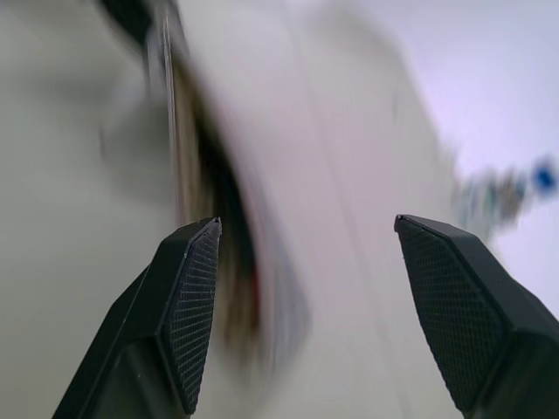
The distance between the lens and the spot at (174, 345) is 0.061 metres.
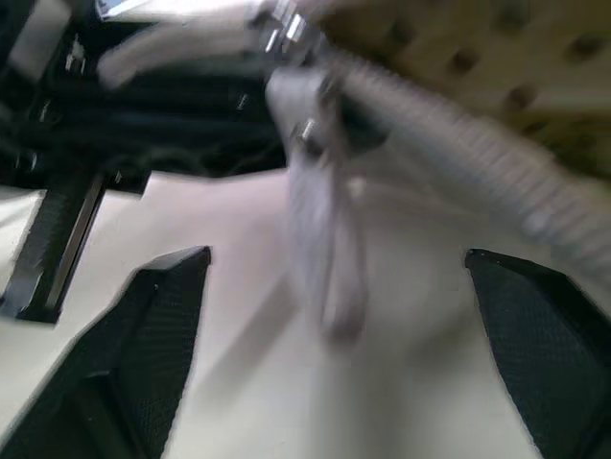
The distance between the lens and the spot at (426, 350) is 0.112 metres.
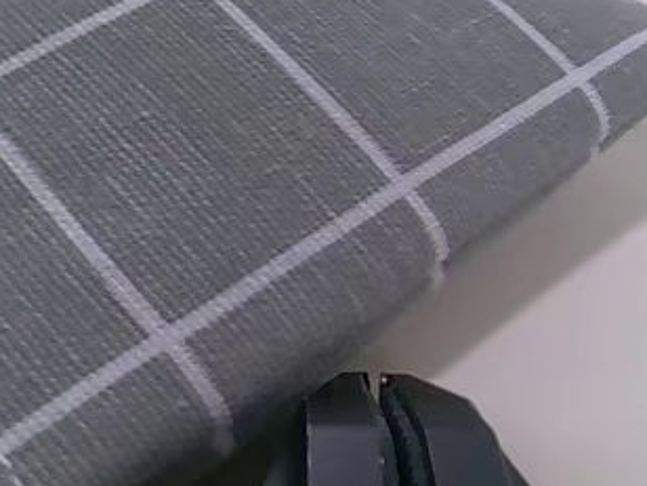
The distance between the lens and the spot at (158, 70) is 0.101 metres.
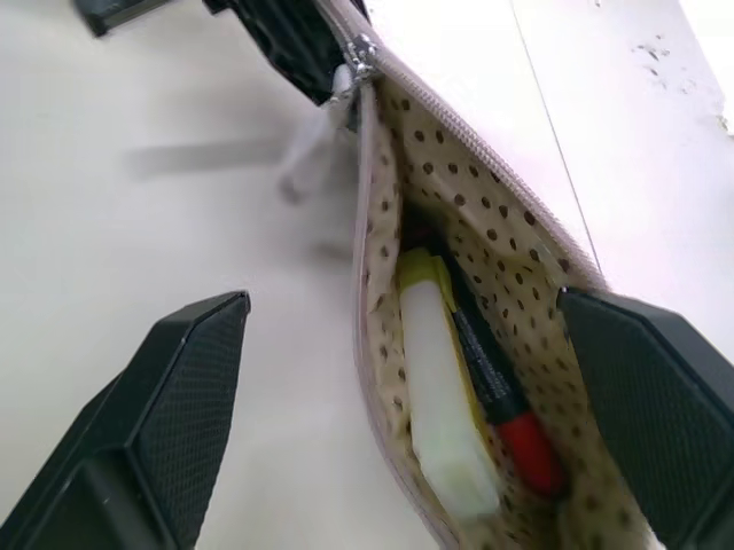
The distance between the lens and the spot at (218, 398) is 0.081 metres.
